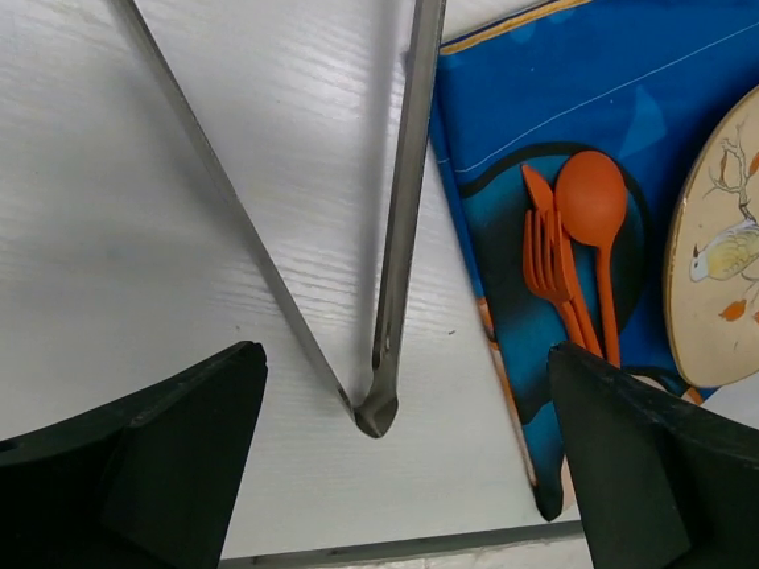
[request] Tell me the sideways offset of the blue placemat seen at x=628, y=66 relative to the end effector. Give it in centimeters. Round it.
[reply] 10 cm right.
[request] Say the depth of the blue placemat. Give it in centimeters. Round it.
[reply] 23 cm.
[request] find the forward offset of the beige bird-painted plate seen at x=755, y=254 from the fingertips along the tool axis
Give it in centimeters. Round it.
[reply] 15 cm.
